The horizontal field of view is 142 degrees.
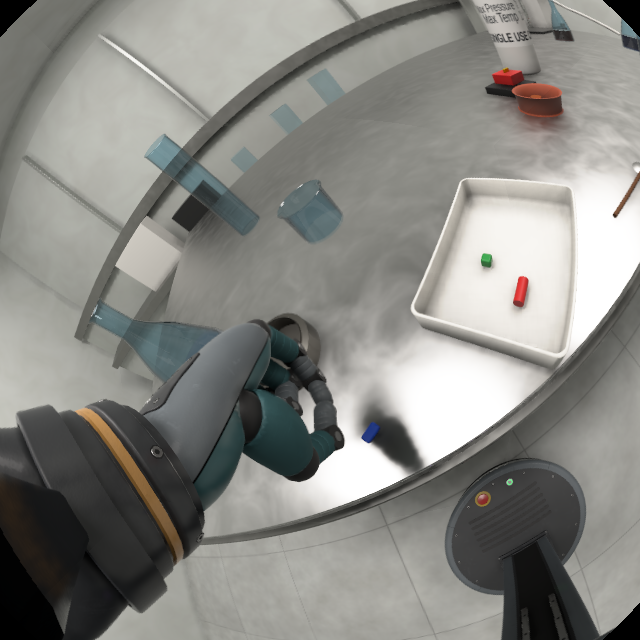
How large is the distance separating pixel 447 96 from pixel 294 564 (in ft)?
6.094

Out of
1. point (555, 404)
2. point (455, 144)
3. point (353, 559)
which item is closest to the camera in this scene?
point (455, 144)

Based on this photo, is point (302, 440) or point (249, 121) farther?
point (249, 121)

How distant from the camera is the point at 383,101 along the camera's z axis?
23.16 inches

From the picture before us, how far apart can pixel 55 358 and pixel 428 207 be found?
2701 mm

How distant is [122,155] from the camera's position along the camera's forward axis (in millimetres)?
1215

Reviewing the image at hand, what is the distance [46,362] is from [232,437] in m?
2.587

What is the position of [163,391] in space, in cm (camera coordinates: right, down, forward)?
(-5.8, 2.7, 8.1)

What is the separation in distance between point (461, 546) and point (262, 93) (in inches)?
86.52

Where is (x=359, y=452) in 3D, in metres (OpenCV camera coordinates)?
(0.034, 0.113, 0.198)

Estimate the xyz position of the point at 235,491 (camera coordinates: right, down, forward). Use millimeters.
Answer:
(-102, 208, 252)

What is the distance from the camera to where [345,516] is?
8.49 inches

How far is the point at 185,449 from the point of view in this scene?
6.2cm

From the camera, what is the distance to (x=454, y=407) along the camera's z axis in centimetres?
17.0

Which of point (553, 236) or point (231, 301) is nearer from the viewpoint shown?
point (553, 236)

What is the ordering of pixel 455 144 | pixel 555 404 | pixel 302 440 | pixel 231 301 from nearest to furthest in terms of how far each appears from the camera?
pixel 302 440, pixel 455 144, pixel 231 301, pixel 555 404

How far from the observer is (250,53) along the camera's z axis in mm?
1034

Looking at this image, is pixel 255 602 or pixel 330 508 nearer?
pixel 330 508

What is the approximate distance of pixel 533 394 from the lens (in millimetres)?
136

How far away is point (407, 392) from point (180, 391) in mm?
175

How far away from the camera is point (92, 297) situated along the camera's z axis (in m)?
1.481

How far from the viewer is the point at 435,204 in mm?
275

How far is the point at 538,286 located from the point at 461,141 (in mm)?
295
